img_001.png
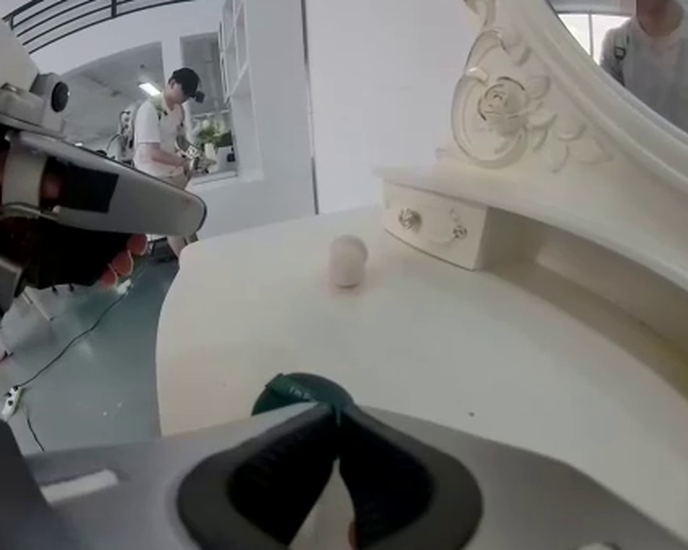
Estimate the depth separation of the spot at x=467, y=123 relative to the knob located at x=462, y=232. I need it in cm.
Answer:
4.9 centimetres
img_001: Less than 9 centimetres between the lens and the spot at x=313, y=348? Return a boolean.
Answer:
false
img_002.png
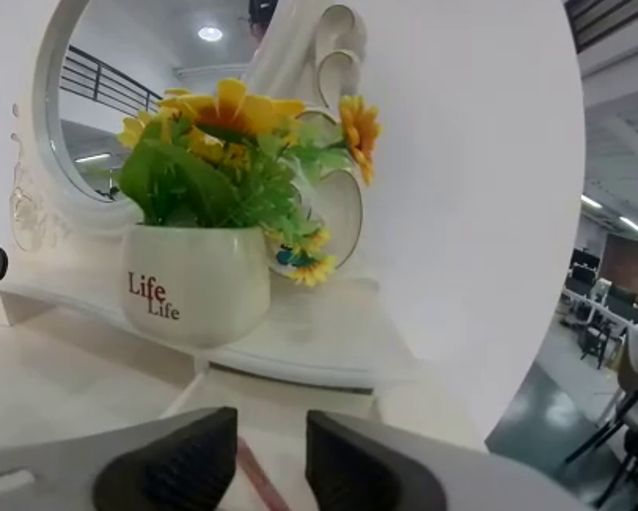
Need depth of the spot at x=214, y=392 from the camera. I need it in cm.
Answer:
14.9 centimetres
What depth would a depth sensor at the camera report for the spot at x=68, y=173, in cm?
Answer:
26.1 centimetres
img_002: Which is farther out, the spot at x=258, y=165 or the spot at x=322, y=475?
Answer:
the spot at x=258, y=165
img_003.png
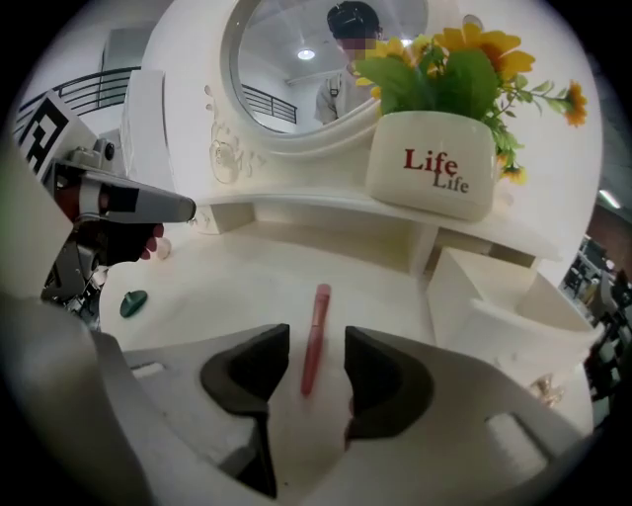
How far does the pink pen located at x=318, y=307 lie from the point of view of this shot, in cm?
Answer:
14.2 centimetres
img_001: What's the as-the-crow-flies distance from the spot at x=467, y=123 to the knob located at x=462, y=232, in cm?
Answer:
18.1 centimetres
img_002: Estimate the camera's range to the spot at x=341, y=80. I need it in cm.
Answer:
22.5 centimetres
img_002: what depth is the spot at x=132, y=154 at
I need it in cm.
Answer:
10.6 centimetres
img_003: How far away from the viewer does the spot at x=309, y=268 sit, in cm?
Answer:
20.0 centimetres
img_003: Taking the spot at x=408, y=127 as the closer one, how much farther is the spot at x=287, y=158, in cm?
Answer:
17.5 centimetres
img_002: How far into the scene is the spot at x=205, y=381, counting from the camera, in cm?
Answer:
14.9 centimetres
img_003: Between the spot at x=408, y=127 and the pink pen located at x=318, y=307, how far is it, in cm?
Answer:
17.3 centimetres
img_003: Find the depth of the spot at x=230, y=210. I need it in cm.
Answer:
32.5 centimetres
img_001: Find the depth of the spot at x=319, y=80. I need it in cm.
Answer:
83.1 centimetres
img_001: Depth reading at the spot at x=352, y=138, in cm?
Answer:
75.1 centimetres
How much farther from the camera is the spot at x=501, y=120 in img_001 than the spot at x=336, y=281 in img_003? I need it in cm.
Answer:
7.5 centimetres
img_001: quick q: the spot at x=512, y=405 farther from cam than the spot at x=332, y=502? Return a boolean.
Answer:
true
